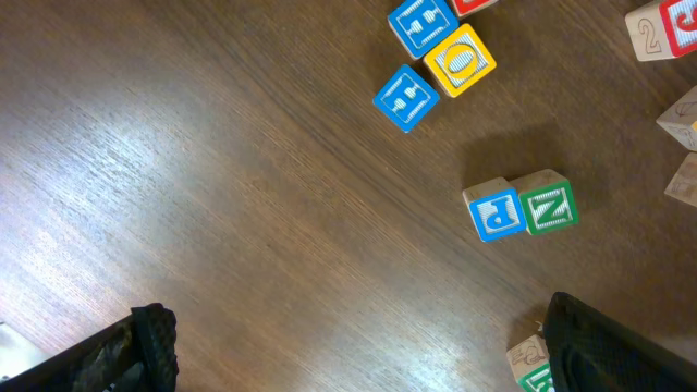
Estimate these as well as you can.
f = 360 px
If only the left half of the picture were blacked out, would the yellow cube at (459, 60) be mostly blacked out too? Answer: no
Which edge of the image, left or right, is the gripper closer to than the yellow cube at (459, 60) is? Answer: left
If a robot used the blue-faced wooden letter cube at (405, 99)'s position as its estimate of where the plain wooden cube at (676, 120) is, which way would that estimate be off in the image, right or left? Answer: left
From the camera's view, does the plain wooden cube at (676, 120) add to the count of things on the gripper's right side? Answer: yes
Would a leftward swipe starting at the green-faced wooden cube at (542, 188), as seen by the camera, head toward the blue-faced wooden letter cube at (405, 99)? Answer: yes
